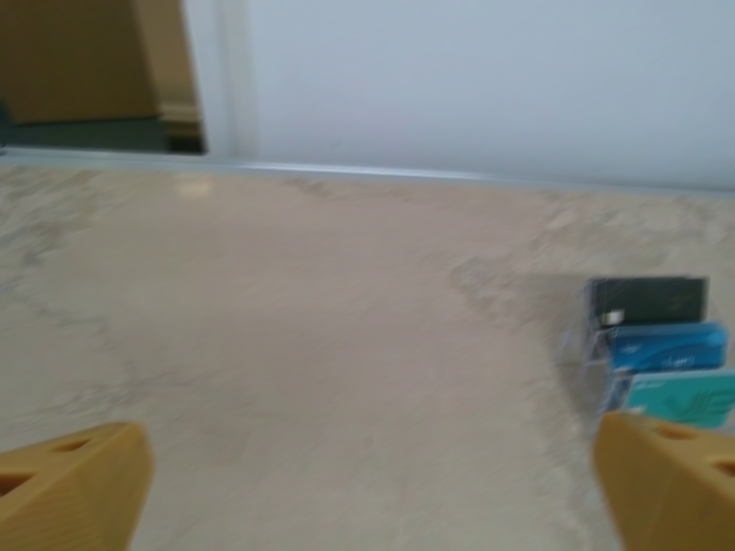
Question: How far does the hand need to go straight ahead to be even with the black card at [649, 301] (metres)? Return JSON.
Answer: {"estimate_m": 0.215}

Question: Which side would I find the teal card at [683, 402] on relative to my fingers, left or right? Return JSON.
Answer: {"estimate": "right"}

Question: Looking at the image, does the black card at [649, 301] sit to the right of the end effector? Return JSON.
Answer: {"estimate": true}

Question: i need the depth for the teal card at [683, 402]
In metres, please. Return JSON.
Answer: {"estimate_m": 0.301}

